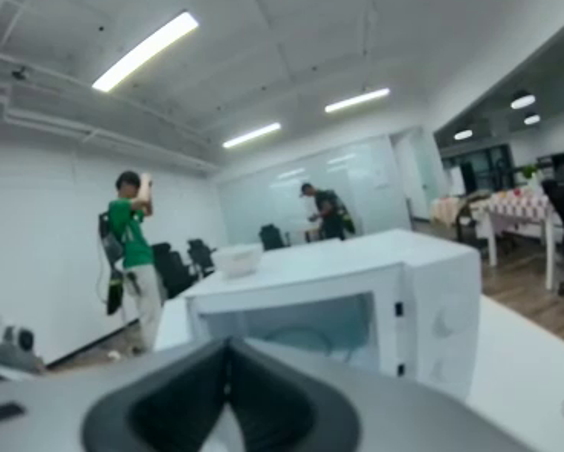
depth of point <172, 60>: 2.8 meters
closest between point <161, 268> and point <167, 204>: point <161, 268>
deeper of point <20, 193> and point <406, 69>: point <406, 69>
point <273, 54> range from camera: 3.5 meters
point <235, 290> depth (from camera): 0.3 meters
